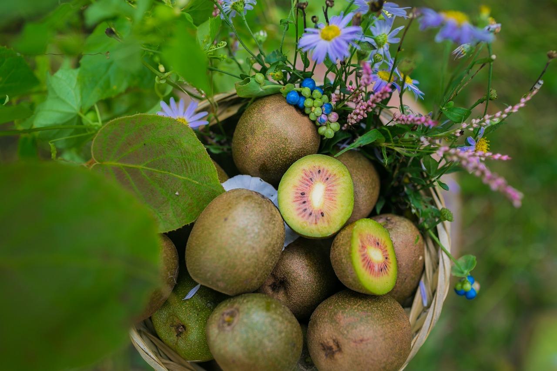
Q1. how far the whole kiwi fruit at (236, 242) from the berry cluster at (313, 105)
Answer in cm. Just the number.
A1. 9.3

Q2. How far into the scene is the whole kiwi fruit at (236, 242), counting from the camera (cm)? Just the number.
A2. 28.0

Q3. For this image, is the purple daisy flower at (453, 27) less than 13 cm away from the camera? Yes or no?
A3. No

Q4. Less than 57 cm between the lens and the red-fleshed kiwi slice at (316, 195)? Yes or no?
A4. Yes

